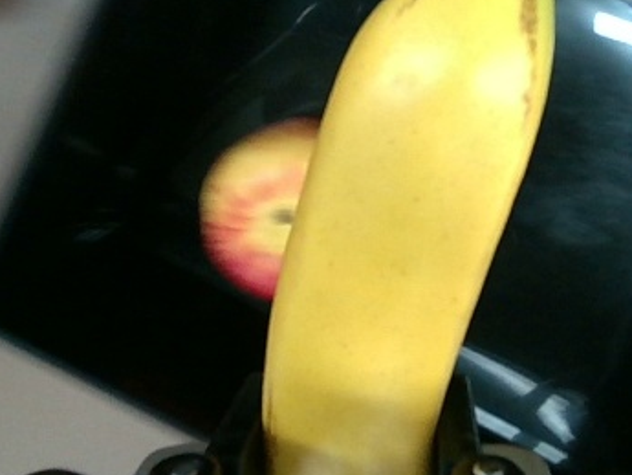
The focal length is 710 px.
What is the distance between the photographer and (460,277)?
0.131 metres

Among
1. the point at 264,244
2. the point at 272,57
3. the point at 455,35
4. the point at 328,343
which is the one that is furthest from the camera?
the point at 272,57

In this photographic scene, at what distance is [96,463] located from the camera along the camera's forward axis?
1.331ft

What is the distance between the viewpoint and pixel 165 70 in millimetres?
311

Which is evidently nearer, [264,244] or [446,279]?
[446,279]

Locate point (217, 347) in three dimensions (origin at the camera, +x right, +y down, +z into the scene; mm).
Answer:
(-43, 49, 332)

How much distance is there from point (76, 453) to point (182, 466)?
1.011ft

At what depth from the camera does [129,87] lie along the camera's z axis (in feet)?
0.943

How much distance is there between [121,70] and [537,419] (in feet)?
0.829

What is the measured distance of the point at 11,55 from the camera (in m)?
0.343

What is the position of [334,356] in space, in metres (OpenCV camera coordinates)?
(0.004, 0.023, 0.140)

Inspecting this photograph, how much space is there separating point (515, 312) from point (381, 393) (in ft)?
0.703

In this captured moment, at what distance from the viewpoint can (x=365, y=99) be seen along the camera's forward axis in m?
0.124

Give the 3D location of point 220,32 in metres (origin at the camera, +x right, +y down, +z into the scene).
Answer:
(-0.043, -0.093, 0.321)

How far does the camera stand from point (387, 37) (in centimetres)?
12.2

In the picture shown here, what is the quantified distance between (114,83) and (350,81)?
171mm

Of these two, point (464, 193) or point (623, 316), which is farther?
point (623, 316)

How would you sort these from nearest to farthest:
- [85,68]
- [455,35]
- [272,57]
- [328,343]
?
[455,35], [328,343], [85,68], [272,57]

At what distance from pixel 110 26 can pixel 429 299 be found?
16.6cm

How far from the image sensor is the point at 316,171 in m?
0.135

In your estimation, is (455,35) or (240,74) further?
(240,74)

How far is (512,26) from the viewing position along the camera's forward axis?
0.379ft

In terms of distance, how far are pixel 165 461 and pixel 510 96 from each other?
8.6 centimetres
